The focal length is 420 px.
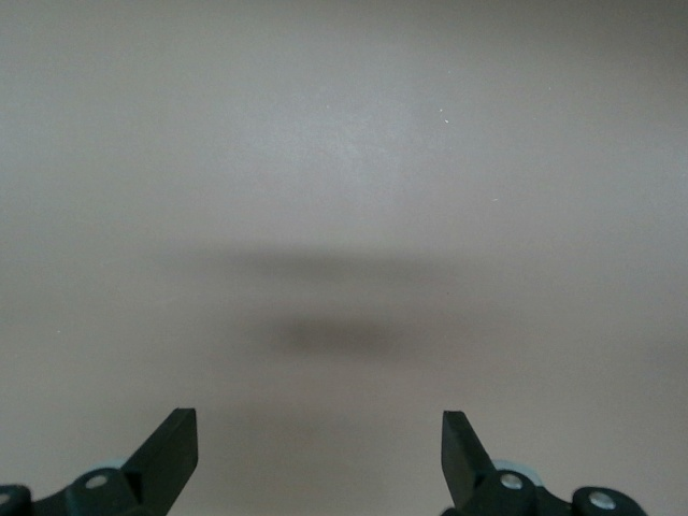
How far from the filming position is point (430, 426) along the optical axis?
521 millimetres

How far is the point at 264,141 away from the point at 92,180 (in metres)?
0.190

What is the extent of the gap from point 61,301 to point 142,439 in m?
0.199

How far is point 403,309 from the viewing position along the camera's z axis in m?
0.471

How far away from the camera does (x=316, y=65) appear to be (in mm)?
430

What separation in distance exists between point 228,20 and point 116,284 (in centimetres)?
30.5

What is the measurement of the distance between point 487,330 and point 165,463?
41.9cm

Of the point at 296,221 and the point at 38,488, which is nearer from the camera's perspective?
the point at 296,221

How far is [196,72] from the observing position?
42.9 cm

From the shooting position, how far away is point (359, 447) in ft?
1.629

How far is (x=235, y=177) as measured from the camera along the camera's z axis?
445mm

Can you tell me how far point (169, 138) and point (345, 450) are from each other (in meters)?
0.406

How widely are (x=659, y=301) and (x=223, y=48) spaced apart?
0.552 m

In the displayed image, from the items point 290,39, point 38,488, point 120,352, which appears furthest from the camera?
point 38,488

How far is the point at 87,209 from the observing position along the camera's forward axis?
450 millimetres

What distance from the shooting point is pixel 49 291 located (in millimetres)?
464

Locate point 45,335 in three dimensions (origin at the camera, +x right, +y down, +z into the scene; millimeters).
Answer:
(-344, 82, 473)

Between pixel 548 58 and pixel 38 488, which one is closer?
pixel 548 58

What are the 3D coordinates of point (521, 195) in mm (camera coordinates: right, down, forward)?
(190, -74, 451)

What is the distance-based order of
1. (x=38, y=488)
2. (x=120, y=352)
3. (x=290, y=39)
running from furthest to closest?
(x=38, y=488), (x=120, y=352), (x=290, y=39)

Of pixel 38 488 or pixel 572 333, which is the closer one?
pixel 572 333

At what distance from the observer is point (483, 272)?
46.5 cm

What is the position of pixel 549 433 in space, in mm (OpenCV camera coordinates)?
(242, 203, 495)
